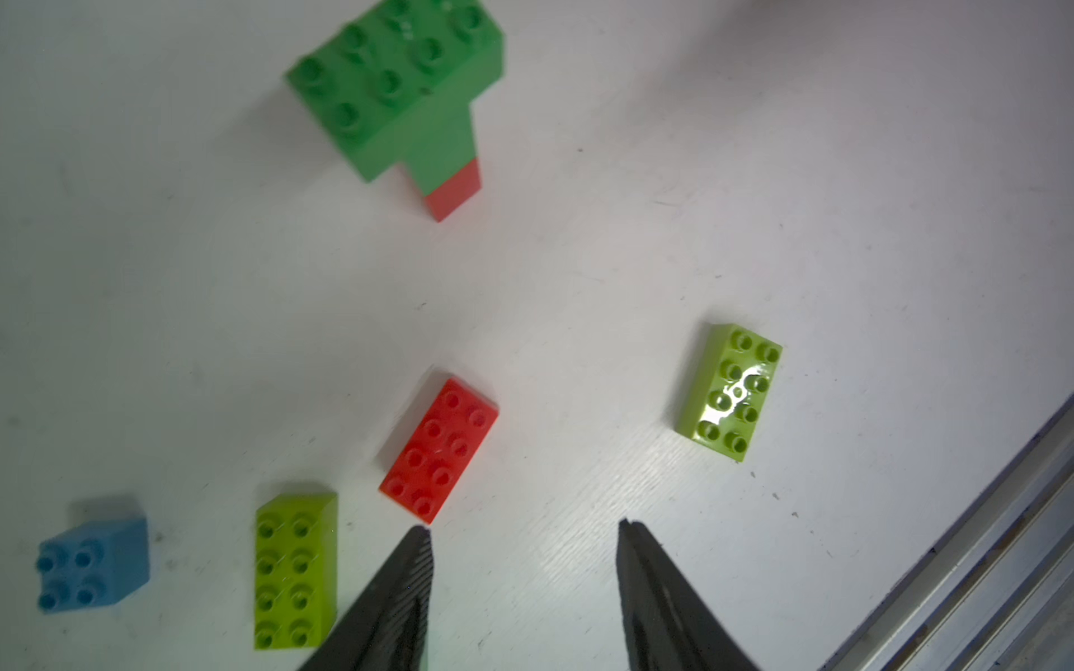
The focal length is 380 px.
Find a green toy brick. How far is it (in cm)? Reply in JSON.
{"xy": [442, 155], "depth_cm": 15.4}
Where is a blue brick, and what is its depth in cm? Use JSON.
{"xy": [91, 565], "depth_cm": 17.4}
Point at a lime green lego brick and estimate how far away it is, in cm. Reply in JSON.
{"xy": [296, 520], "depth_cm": 18.1}
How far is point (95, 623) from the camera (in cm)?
19.4
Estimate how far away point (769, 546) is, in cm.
22.2
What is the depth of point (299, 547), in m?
0.183
